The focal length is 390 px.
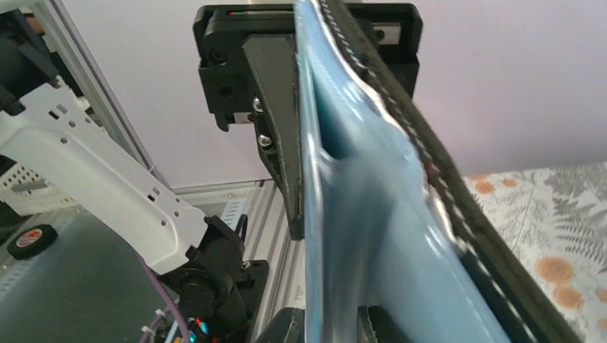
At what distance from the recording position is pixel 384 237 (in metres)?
0.090

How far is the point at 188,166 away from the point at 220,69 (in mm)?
621

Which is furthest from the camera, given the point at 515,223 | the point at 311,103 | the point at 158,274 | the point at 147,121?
the point at 147,121

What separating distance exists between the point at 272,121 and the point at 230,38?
47mm

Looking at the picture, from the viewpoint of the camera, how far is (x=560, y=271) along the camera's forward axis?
43.9 centimetres

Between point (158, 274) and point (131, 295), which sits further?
point (131, 295)

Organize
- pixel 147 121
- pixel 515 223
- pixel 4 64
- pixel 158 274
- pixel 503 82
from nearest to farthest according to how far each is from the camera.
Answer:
pixel 4 64
pixel 158 274
pixel 515 223
pixel 503 82
pixel 147 121

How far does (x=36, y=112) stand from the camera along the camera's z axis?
324 mm

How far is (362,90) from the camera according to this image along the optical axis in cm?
8.4

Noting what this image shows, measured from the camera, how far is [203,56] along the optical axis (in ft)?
0.571

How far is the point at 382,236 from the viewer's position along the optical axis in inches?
3.56

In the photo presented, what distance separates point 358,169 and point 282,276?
0.482 m

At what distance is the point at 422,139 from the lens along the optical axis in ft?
0.245

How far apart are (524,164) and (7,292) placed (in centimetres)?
89.8

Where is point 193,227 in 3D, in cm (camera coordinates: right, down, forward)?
(-11.2, 5.7, 40.1)

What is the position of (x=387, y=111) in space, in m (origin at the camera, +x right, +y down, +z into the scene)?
(0.018, -0.012, 0.080)

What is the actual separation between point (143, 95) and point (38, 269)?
35.5 centimetres

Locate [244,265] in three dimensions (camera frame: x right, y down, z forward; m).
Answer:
(-0.085, 0.137, 0.563)

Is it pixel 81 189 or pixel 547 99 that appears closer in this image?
pixel 81 189

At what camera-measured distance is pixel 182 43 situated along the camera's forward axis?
62.0cm

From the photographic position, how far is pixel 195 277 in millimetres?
395

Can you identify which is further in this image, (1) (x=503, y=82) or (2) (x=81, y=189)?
(1) (x=503, y=82)

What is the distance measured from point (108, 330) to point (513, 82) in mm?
682
